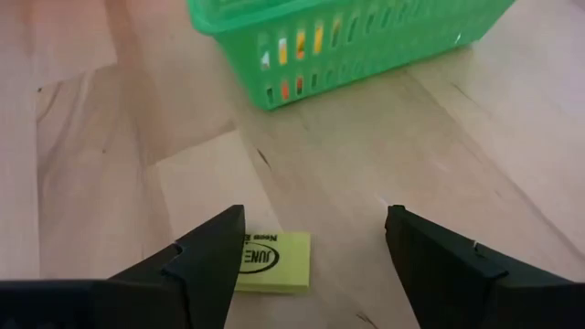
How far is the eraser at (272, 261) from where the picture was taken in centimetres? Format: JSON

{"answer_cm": 10.7}

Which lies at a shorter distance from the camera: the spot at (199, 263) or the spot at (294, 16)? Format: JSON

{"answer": "spot at (199, 263)"}

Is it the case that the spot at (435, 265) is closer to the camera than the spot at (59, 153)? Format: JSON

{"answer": true}

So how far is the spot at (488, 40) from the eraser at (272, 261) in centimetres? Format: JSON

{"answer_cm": 16.5}

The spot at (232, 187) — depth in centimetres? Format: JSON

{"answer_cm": 12.7}

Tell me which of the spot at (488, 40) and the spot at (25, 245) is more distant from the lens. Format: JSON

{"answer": "spot at (488, 40)"}

